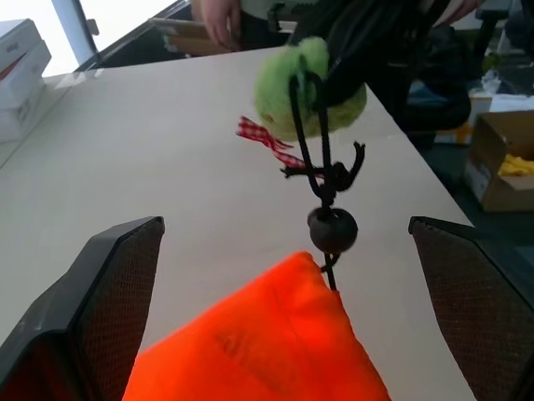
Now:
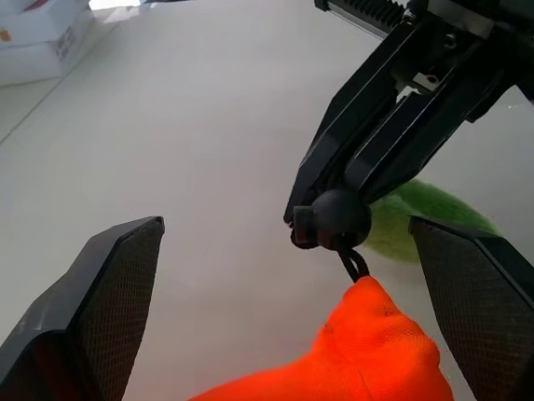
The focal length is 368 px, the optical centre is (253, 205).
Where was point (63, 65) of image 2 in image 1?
[23, 128]
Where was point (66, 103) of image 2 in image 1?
[31, 161]
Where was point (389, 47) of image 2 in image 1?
moved
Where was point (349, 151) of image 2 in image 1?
moved
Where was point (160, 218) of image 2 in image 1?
on the gripper
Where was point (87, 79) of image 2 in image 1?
[47, 139]
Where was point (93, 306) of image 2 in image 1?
on the gripper
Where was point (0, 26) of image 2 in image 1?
out of view
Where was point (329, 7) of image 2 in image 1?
moved
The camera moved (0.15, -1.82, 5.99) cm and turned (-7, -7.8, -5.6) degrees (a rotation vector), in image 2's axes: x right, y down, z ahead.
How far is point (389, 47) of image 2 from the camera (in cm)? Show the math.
Match in image 1: it moved, so can't triangulate
Depth by eye ≈ 12.1 cm
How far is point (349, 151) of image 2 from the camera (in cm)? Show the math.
Match in image 1: it moved, so can't triangulate
Depth by eye ≈ 11.6 cm
